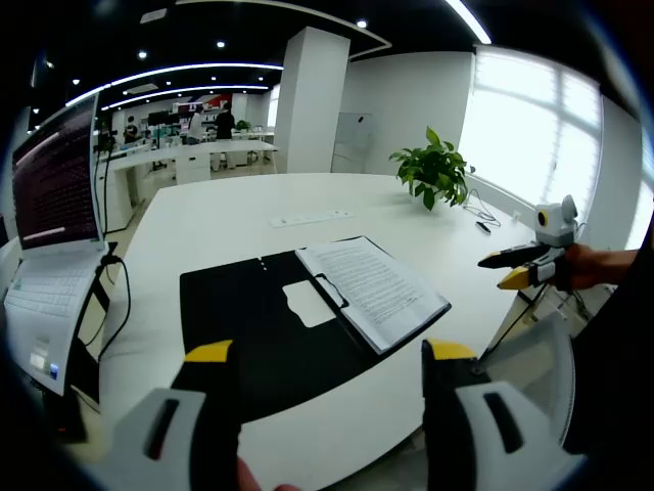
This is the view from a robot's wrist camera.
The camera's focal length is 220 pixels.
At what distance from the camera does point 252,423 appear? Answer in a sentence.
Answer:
As far as I can tell, point 252,423 is 0.181 m from the camera.
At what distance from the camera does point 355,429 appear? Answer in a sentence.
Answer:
As far as I can tell, point 355,429 is 0.193 m from the camera.
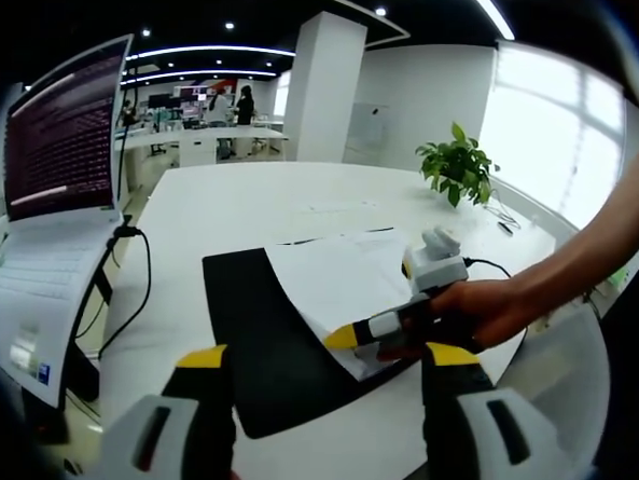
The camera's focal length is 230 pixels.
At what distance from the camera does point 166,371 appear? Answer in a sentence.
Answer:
As far as I can tell, point 166,371 is 0.193 m from the camera.
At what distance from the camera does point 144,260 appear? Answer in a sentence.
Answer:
As far as I can tell, point 144,260 is 0.347 m from the camera.
